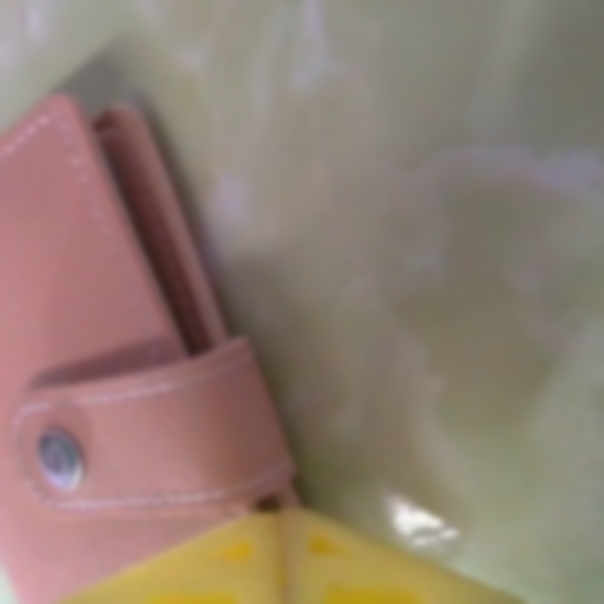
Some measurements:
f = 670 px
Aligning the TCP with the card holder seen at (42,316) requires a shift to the left.
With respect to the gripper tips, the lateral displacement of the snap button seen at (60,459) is 3.4 centimetres left.
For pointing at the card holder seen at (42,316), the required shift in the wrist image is up.
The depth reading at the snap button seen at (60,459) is 10.4 centimetres.
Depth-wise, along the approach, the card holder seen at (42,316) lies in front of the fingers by 2.5 centimetres.
